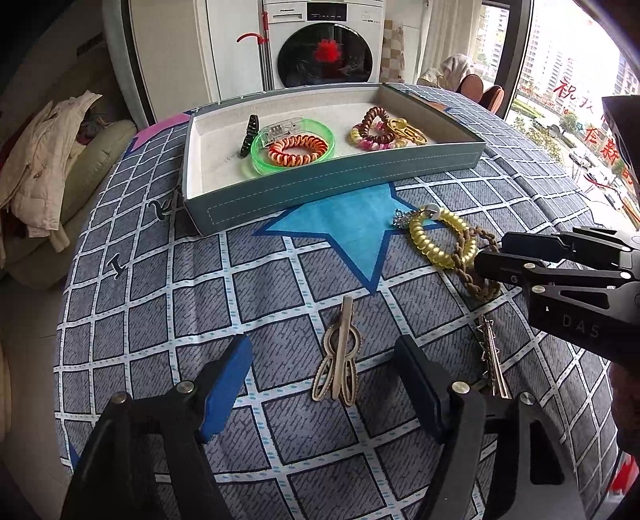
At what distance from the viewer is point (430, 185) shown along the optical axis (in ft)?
0.645

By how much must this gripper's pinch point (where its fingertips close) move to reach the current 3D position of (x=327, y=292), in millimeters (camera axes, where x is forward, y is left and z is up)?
(11, -3, 24)

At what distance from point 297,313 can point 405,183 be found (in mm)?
149

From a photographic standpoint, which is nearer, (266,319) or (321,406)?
(321,406)

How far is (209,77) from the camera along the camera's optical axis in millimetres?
674

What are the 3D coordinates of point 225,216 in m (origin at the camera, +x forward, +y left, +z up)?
(0.159, 0.067, 0.040)

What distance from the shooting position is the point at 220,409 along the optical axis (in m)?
0.072

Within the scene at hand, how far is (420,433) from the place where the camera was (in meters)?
0.097

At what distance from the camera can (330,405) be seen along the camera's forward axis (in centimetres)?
10.7

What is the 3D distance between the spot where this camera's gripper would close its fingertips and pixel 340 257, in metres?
0.052

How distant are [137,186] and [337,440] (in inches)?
12.39

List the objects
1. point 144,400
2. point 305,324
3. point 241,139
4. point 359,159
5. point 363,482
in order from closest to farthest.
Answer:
point 144,400
point 363,482
point 305,324
point 359,159
point 241,139

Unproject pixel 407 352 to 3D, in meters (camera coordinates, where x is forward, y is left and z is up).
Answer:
(0.097, -0.036, -0.033)

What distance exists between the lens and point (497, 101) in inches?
25.90

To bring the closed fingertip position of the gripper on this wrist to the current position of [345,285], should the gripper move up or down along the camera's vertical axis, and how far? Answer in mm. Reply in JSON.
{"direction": "up", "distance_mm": 28}

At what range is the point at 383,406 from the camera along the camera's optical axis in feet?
0.348

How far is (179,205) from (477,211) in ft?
0.862

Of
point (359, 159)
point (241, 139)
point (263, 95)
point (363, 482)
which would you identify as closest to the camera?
point (363, 482)

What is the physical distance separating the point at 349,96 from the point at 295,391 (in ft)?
1.256

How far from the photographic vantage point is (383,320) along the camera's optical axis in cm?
13.1

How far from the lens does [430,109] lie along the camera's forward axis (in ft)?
0.812

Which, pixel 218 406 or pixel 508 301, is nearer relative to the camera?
pixel 218 406

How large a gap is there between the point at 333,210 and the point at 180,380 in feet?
0.498

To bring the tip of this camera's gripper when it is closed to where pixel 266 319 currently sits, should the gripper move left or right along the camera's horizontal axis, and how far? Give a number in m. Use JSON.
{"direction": "left", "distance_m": 0.030}

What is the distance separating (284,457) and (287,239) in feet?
0.424

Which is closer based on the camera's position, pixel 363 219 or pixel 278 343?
pixel 278 343

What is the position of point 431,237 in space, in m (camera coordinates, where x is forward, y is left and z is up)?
(0.164, -0.078, 0.026)
